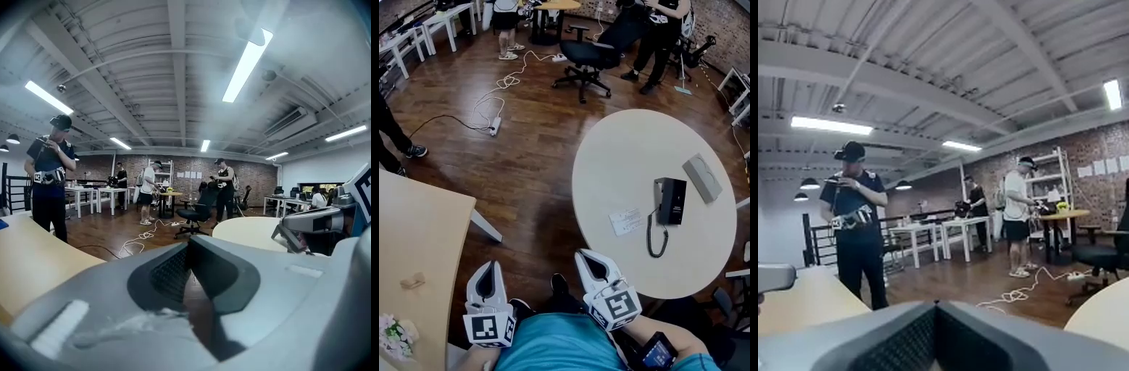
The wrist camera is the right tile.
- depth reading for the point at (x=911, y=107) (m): 3.51
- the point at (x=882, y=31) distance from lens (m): 1.39
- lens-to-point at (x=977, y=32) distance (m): 1.95
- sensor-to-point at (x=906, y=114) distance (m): 3.73
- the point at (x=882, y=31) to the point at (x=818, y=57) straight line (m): 0.93
